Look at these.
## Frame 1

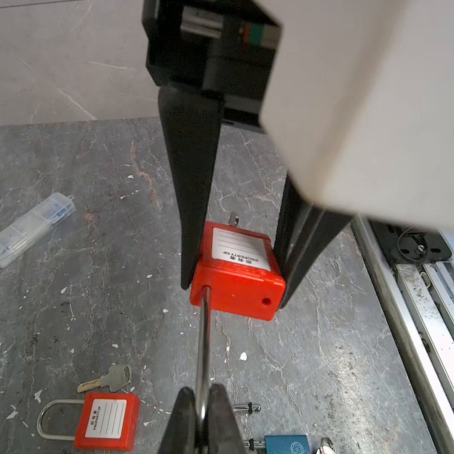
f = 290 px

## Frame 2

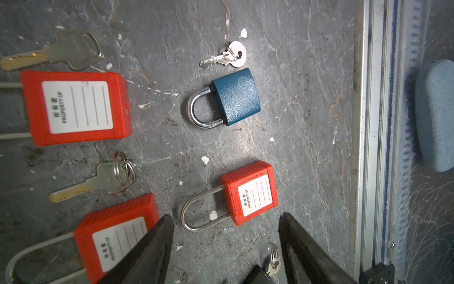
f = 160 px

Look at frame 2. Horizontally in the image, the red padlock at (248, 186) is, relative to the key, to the right.
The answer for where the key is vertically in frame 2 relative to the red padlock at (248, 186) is up.
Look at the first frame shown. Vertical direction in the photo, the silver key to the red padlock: up.
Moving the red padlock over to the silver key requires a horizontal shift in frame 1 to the left.
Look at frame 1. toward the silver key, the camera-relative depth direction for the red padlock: farther
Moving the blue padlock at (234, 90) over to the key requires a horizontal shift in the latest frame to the left.
